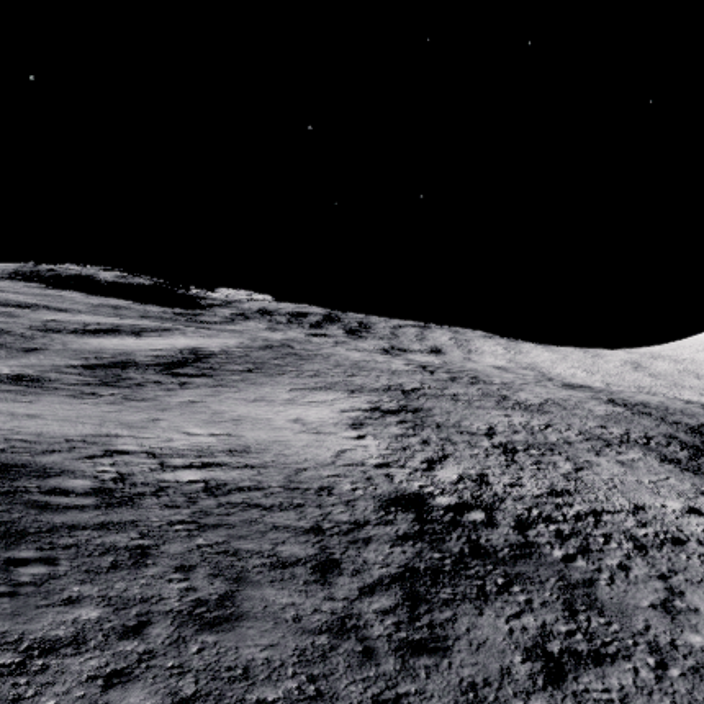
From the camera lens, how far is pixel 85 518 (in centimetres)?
1202

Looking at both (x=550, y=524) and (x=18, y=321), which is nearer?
(x=550, y=524)

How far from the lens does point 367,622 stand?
10724 millimetres

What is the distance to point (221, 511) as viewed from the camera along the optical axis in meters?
14.4

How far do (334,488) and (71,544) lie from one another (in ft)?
31.7

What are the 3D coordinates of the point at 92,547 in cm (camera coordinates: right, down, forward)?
(-559, 424, 1078)

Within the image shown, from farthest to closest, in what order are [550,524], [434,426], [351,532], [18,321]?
[18,321], [434,426], [550,524], [351,532]

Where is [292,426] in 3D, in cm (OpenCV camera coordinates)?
(-330, 411, 2793)

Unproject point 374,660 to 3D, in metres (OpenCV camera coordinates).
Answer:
(0.37, 5.67, 9.54)

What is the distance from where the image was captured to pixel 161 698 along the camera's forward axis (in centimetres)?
717

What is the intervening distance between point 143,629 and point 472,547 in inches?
408

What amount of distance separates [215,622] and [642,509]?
20.1m

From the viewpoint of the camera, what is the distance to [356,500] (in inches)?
706

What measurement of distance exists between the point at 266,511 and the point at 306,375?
31781mm

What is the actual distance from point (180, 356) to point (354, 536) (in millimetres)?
34780

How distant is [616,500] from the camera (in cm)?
2378

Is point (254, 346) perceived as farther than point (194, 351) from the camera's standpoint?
Yes

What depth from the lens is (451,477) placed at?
2300cm

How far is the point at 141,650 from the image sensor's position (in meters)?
8.03

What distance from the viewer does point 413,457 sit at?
2536 centimetres

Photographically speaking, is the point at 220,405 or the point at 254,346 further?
the point at 254,346

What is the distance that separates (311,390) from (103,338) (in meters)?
26.6

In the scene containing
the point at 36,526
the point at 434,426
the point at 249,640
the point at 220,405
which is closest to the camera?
the point at 249,640
